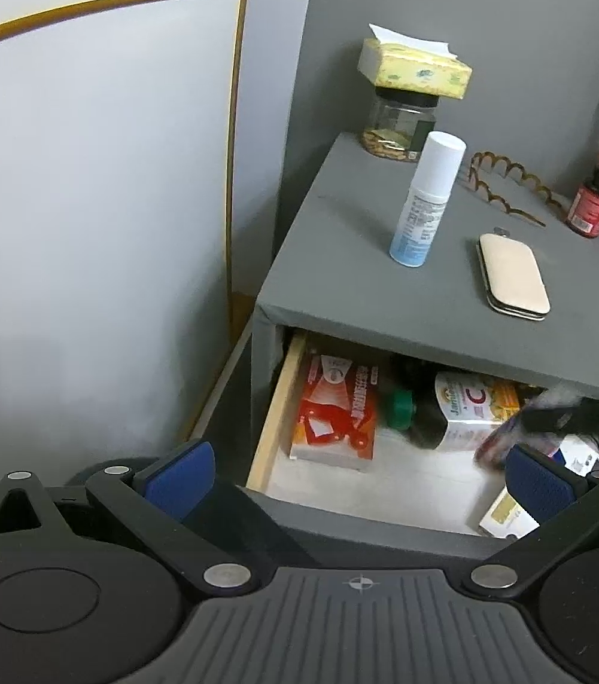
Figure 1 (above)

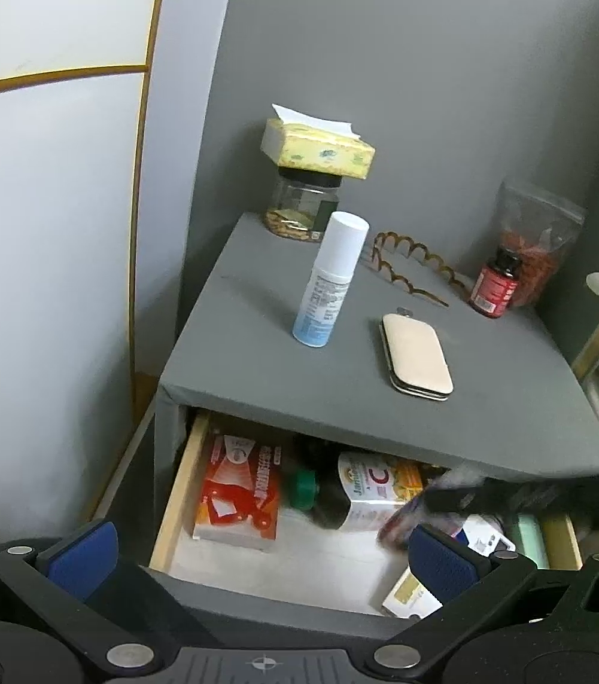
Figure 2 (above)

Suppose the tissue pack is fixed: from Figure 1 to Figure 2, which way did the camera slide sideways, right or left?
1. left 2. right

2. right

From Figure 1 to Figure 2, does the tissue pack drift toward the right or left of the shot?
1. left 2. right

1. left

